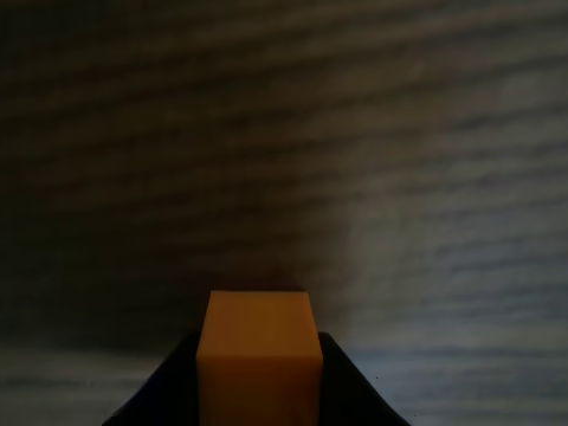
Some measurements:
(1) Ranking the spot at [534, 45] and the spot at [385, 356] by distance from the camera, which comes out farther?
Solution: spot at [385, 356]
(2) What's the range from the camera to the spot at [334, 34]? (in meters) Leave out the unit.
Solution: 0.087
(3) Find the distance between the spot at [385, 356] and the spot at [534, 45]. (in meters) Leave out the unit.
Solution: 0.087
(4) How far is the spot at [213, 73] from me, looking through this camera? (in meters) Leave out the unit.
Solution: 0.086
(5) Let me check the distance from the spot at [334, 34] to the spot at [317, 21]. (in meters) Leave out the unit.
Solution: 0.005
